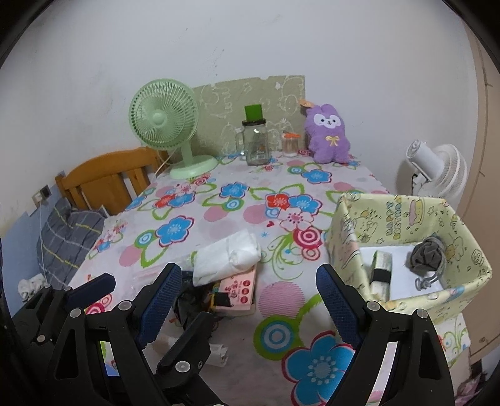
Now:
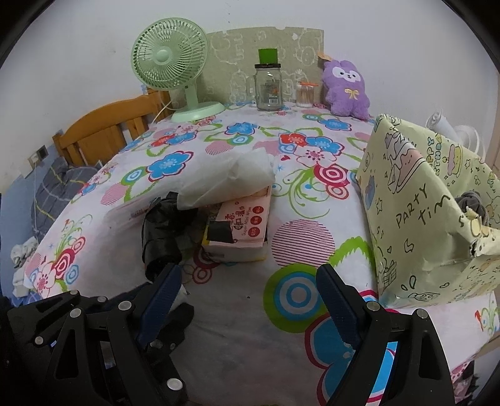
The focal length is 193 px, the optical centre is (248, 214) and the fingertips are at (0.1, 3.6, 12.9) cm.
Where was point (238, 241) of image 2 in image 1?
[234, 305]
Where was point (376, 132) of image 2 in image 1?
[337, 212]
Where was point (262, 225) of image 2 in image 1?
[250, 294]
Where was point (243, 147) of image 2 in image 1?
[235, 214]
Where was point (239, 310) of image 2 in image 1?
[237, 347]
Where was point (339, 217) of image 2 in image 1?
[310, 277]
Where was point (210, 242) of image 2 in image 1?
[216, 306]
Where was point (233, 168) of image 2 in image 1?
[232, 256]
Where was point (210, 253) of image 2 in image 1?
[216, 312]
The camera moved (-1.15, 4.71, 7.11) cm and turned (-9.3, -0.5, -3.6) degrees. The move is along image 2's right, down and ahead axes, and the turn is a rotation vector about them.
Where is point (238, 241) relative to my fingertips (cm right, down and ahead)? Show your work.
In image 1: (234, 305)
Lens distortion: too large to triangulate
Estimated depth ≈ 13.6 cm
Right of the camera = (x − centre x) × depth / focal length = (238 − 248) × 13.6 / 193 = -0.7 cm
Down from the camera = (y − centre y) × depth / focal length = (241 − 214) × 13.6 / 193 = 1.9 cm
Offset = (right, down, depth) − fingertips = (-0.7, 1.9, 13.6) − (0.1, 3.6, 12.9) = (-0.8, -1.7, 0.7) cm
Between the fingers? maybe
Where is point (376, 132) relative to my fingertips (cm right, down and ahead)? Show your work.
In image 1: (337, 212)
Lens distortion: too large to triangulate
Estimated depth ≈ 14.2 cm
Right of the camera ≈ 12.2 cm
Down from the camera ≈ -7.8 cm
Offset = (right, down, depth) − fingertips = (12.2, -7.8, 14.2) − (0.1, 3.6, 12.9) = (12.1, -11.4, 1.3) cm
Between the fingers? no
